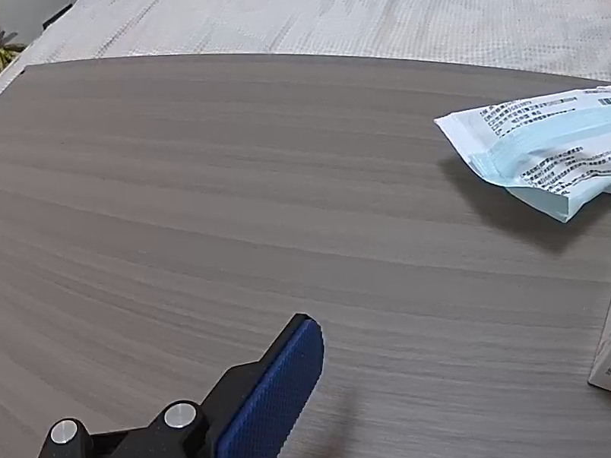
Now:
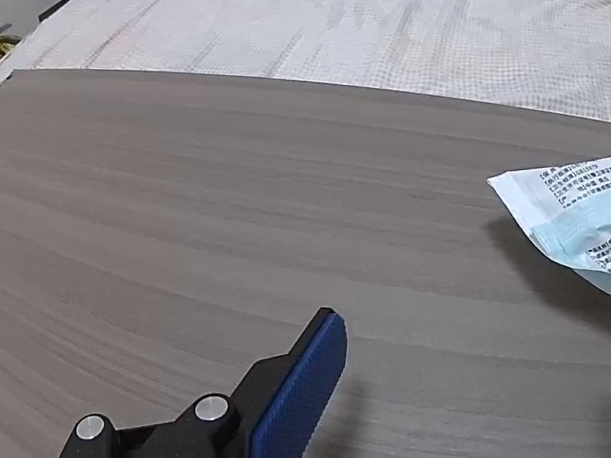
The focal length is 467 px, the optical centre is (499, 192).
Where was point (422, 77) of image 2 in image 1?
[405, 54]
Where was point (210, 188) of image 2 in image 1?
[205, 145]
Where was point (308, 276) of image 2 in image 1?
[284, 207]
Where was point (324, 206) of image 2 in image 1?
[301, 152]
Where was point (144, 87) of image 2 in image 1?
[148, 69]
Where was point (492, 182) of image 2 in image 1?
[438, 122]
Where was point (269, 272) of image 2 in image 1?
[252, 206]
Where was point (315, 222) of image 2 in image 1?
[293, 165]
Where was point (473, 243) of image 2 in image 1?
[427, 176]
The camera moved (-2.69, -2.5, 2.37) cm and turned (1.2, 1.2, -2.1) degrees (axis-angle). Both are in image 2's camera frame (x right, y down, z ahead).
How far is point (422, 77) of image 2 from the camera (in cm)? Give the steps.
Same point in image 1: (405, 54)
Lens distortion: too large to triangulate
Depth by eye: about 44.0 cm
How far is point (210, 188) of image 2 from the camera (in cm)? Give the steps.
Same point in image 1: (205, 145)
Lens distortion: too large to triangulate
Depth by eye: about 19.0 cm
